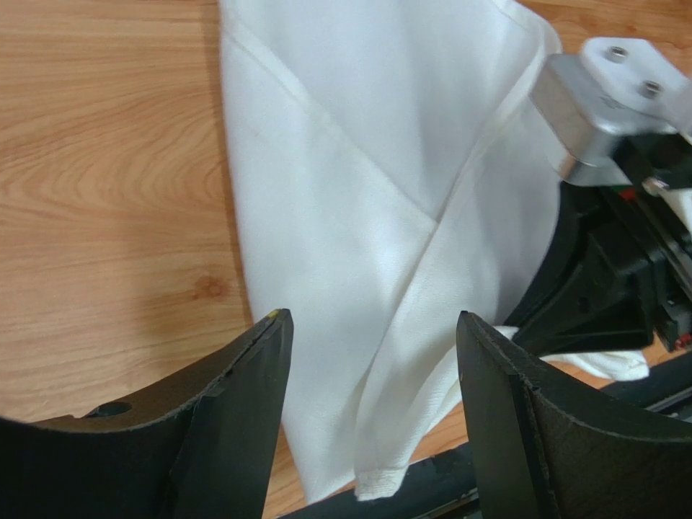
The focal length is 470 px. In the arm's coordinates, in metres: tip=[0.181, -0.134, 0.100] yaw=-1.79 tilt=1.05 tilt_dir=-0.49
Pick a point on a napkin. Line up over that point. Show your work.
Napkin: at (374, 184)
Spot straight below the gripper: (297, 320)
Offset right in the image ≈ 0.040 m
Offset up in the image ≈ 0.074 m
Image right, in the arm's axes = (cos(yaw), sin(yaw)) = (cos(-1.79), sin(-1.79)) = (-0.217, -0.976)
Image up, in the arm's axes = (-sin(yaw), cos(yaw)) = (0.976, -0.217)
Move = offset right * image right + offset up * image up = 0.040 * (-0.217, -0.976) + 0.074 * (0.976, -0.217) = (0.064, -0.055) m
Target = tip + move = (0.181, -0.134) + (0.064, -0.055) = (0.245, -0.189) m
Distance to move = sqrt(0.064^2 + (-0.055)^2) = 0.084 m
Already lined up (within 0.02 m)? 0.084 >= 0.02, so no
